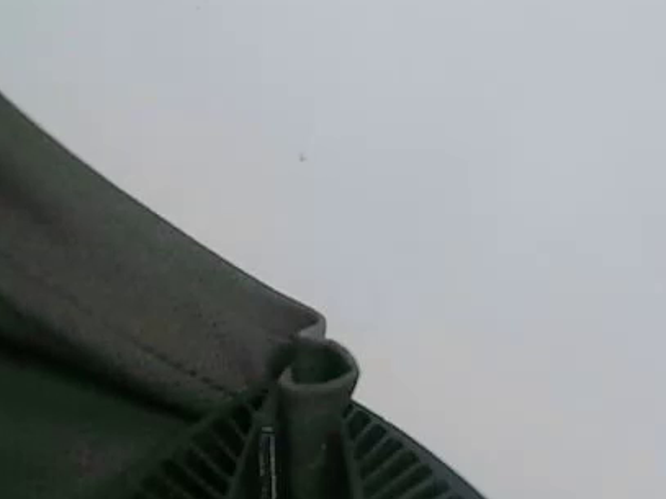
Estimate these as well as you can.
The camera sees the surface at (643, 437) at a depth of 39 cm.
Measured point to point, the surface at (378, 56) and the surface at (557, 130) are 8 cm apart.
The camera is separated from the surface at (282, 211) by 34 cm.
